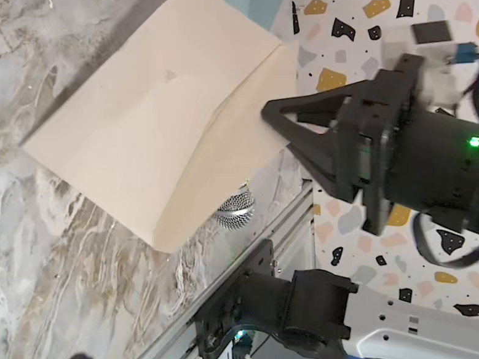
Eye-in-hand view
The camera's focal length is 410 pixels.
The maximum extent of the envelope at [155, 140] is roughly 20.1 cm.
Width-wise, the envelope at [155, 140] comes in at 13.7 cm.
